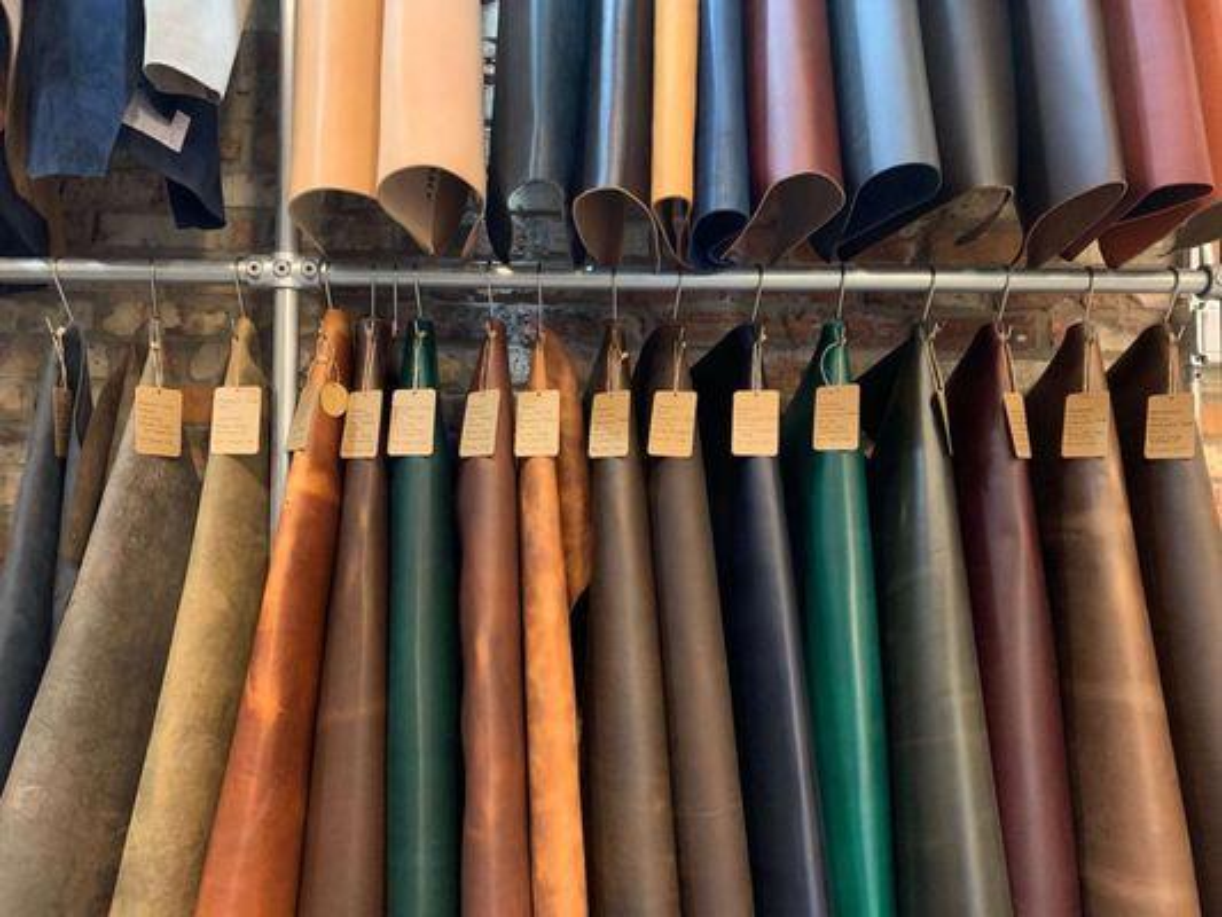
- Quick one: depth of the wooden price tag @ (837, 418), in meters? Answer in a sentence.
- The wooden price tag @ (837, 418) appears at a camera distance of 2.20 meters.
- How much distance separates the camera from the spot at pixel (409, 551), in meters? Answer in a sentence.
- The distance between the lens and the spot at pixel (409, 551) is 2.12 meters.
- What's the range from the camera to the spot at pixel (954, 716), in meters? Answer in a sentence.
- The spot at pixel (954, 716) lies at roughly 2.05 meters from the camera.
- What is the distance between the wooden price tag @ (837, 418) and the spot at pixel (443, 668), measured point to point, in meters? Answer in a sentence.
- The actual distance between the wooden price tag @ (837, 418) and the spot at pixel (443, 668) is close to 0.74 meters.
- What distance is the spot at pixel (840, 693) from the camera at, in meters? Answer in a sentence.
- The spot at pixel (840, 693) appears at a camera distance of 2.10 meters.
- Please tell me the depth of the spot at pixel (443, 668) as seen from the camera. Give it in meters. Answer in a sentence.
- The camera is separated from the spot at pixel (443, 668) by 2.09 meters.
- Based on this photo, what's the distance between the spot at pixel (409, 551) and the spot at pixel (954, 716), in meters? Answer in a sentence.
- Taking depth into account, the spot at pixel (409, 551) and the spot at pixel (954, 716) are 0.86 meters apart.
